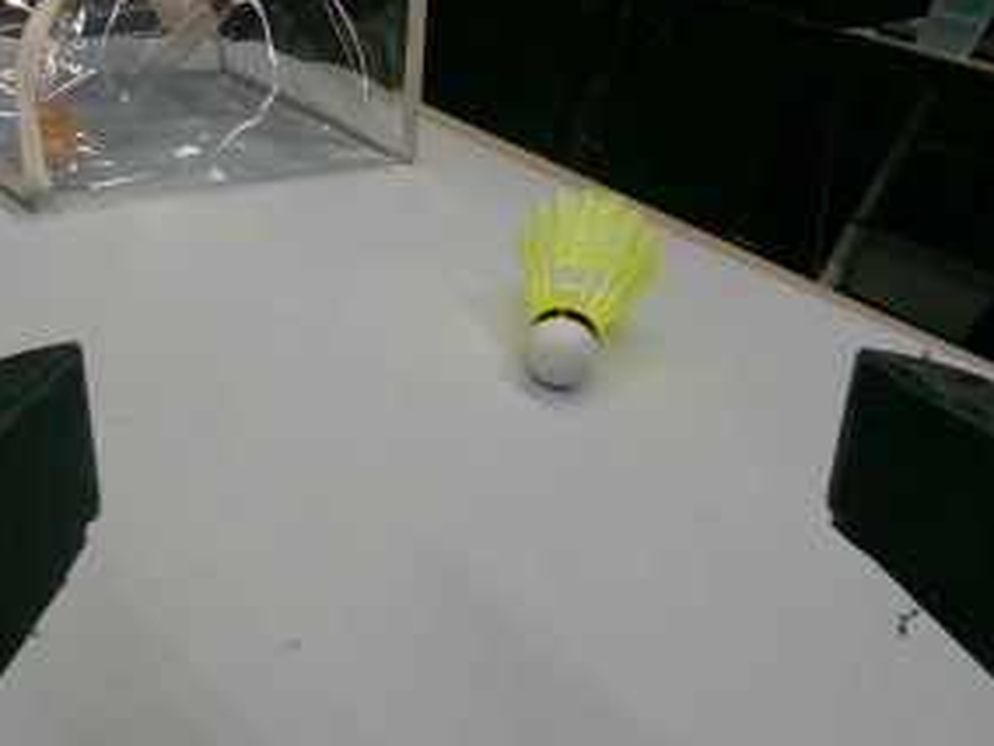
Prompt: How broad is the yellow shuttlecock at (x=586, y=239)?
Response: 5.5 cm

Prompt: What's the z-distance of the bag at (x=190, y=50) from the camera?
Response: 45.5 cm

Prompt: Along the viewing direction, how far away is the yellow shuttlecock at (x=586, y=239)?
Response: 31.8 cm

